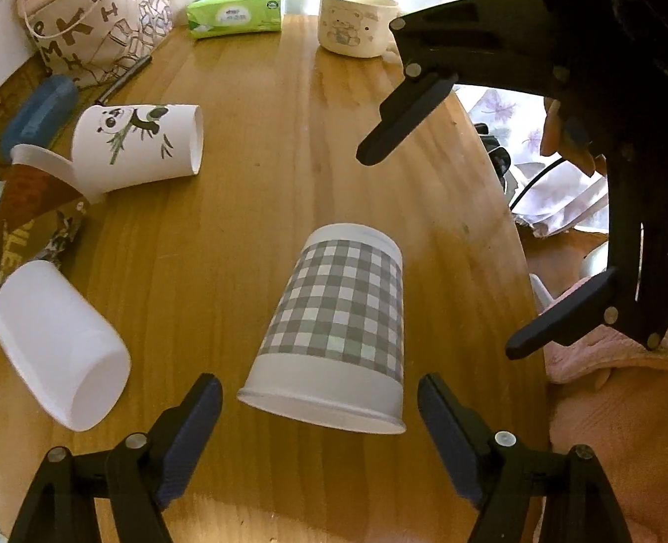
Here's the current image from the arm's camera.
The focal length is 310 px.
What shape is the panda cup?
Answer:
Tapered cylinder
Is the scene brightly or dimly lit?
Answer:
Brightly lit
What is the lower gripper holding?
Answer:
Nothing
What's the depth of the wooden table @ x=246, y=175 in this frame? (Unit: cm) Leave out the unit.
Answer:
20.4
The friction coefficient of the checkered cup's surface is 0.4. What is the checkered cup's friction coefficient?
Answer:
0.4
